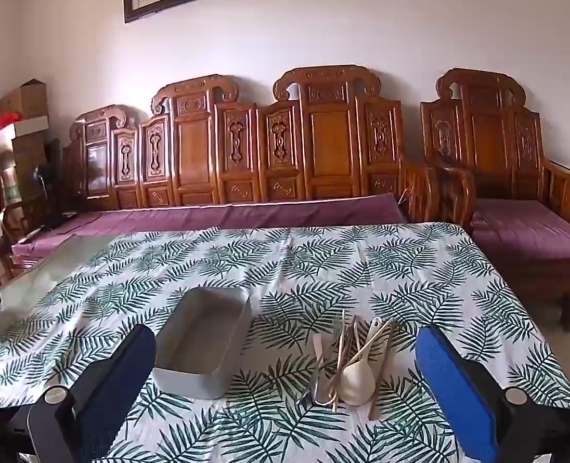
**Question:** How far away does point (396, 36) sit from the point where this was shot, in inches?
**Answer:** 50.8 in.

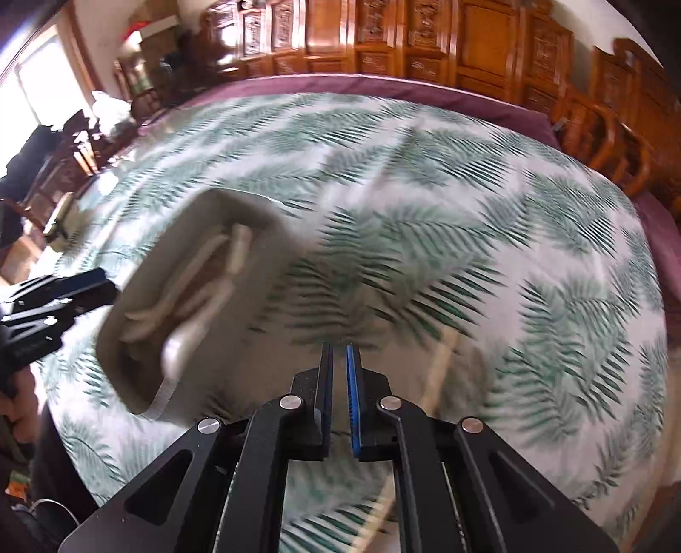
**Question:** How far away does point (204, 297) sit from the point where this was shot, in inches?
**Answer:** 8.7 in.

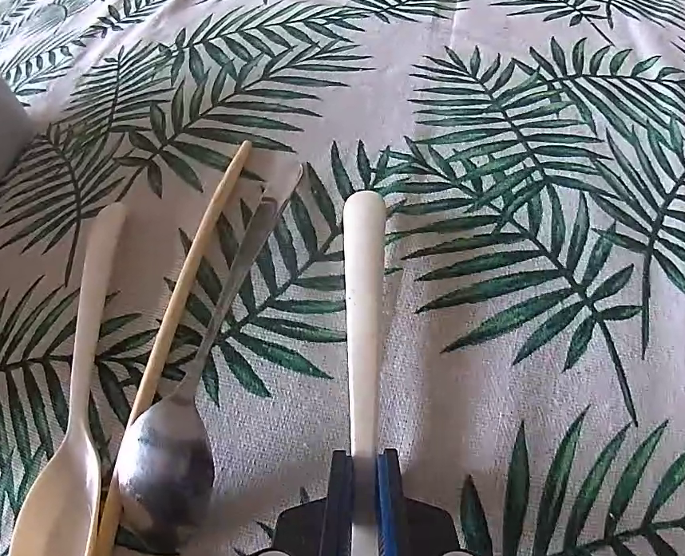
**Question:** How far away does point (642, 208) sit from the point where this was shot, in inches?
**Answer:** 6.3 in.

